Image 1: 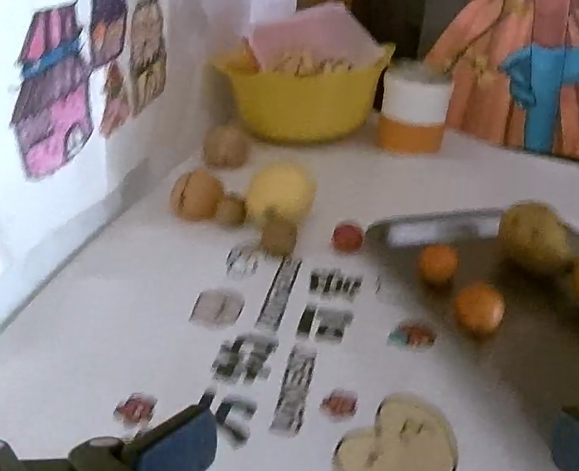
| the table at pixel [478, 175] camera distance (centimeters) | 57.1 |
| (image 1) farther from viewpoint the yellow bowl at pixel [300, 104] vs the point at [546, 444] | yellow bowl at pixel [300, 104] |
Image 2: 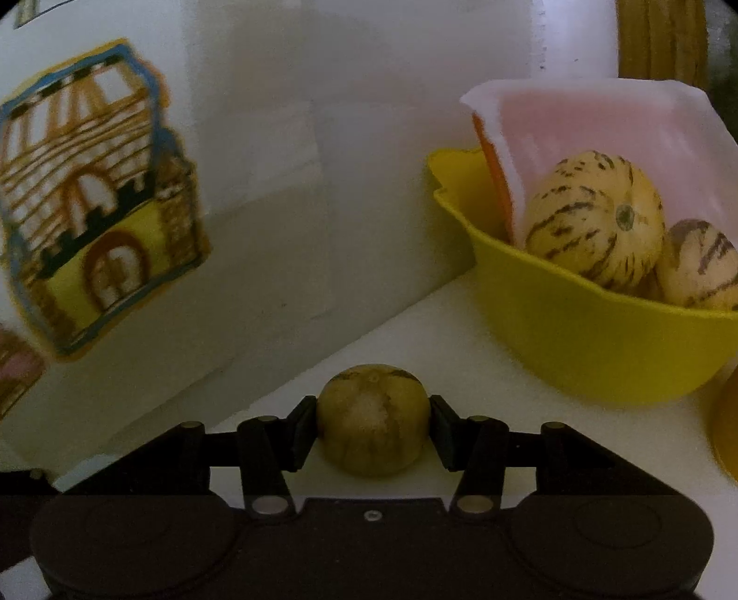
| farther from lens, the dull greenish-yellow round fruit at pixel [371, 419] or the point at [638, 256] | dull greenish-yellow round fruit at pixel [371, 419] |
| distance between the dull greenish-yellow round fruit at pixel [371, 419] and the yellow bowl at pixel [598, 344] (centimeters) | 8.6 |
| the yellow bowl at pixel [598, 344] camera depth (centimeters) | 10.7 |
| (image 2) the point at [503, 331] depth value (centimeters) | 17.1 |
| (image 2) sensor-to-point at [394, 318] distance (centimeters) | 22.1 |
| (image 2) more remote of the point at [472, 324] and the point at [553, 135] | point at [472, 324] |
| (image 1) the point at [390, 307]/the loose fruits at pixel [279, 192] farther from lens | loose fruits at pixel [279, 192] |
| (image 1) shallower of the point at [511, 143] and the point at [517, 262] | point at [517, 262] |
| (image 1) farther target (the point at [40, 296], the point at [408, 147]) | point at [408, 147] |
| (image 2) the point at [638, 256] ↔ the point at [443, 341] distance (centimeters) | 12.8 |
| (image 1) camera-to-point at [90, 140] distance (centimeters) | 36.6 |
